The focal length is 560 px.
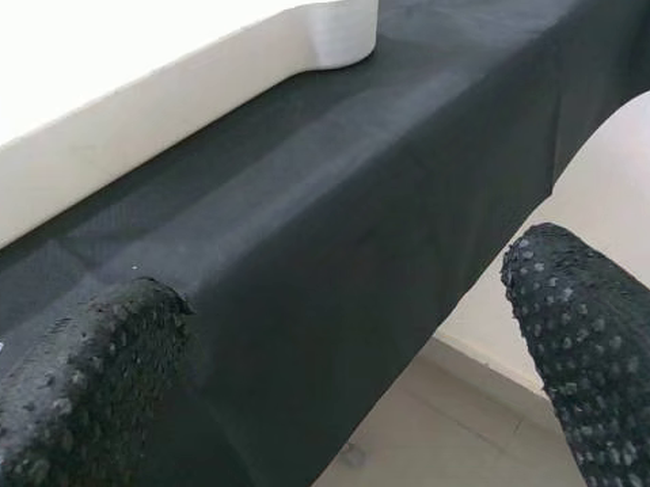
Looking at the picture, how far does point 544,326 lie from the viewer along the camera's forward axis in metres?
0.09

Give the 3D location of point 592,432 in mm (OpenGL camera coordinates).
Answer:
(37, -26, -77)

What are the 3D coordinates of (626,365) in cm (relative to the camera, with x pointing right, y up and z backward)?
(3.8, -1.5, -7.0)

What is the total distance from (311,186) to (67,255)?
0.08 meters

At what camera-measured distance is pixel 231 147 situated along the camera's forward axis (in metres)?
0.21

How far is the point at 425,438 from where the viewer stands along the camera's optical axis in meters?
0.91

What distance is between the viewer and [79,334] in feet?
0.23

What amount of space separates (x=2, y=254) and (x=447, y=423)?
874 mm

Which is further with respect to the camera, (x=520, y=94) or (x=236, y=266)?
(x=520, y=94)

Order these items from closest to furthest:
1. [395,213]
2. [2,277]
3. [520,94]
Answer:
[2,277], [395,213], [520,94]

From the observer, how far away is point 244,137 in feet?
0.70

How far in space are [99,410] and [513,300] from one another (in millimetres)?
70

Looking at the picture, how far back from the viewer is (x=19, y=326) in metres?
0.15

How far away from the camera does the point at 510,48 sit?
281mm

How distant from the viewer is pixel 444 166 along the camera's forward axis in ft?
0.79

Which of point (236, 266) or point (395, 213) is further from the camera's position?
point (395, 213)

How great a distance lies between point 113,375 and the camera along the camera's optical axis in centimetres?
7.2

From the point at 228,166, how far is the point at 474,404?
2.840ft

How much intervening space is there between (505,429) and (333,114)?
2.703ft

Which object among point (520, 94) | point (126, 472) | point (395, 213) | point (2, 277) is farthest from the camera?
point (520, 94)

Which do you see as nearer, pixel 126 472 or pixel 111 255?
pixel 126 472

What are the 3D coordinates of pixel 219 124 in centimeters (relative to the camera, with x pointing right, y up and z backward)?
(-4.2, 4.7, -21.8)

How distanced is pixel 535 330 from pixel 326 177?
0.12m
